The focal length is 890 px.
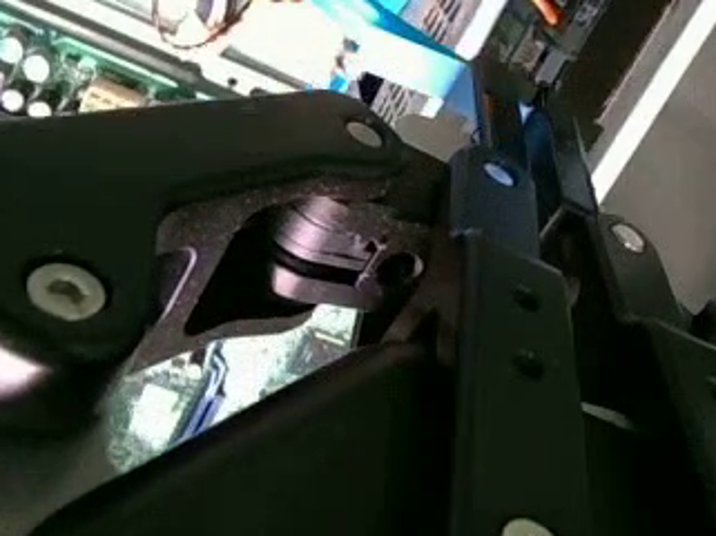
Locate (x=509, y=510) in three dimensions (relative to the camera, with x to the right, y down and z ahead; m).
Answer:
(0.012, 0.018, 0.068)

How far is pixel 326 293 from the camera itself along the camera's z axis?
0.372 ft

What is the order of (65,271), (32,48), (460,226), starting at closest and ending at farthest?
(65,271), (460,226), (32,48)

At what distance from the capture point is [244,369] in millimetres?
375

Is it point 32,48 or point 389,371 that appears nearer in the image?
point 389,371

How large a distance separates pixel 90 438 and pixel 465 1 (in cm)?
14.4

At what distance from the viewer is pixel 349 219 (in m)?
0.110

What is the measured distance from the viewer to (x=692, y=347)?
0.320 feet

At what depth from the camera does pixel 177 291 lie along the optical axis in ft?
0.319

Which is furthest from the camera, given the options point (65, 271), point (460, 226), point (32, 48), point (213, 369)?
point (213, 369)

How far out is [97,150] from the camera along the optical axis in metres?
0.088

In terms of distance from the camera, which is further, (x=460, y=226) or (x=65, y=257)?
(x=460, y=226)

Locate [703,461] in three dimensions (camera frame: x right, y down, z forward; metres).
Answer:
(0.032, 0.018, 0.081)

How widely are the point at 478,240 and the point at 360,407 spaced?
2.7cm

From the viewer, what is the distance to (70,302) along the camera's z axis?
7.3 cm

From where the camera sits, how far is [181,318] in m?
0.100

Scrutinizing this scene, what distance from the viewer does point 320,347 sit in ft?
1.220

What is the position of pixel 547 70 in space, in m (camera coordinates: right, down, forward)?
(0.038, -0.040, 0.173)

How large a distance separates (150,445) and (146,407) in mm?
19

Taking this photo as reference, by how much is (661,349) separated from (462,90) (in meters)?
0.073

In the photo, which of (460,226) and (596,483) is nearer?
(596,483)

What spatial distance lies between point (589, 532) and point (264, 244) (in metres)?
0.055
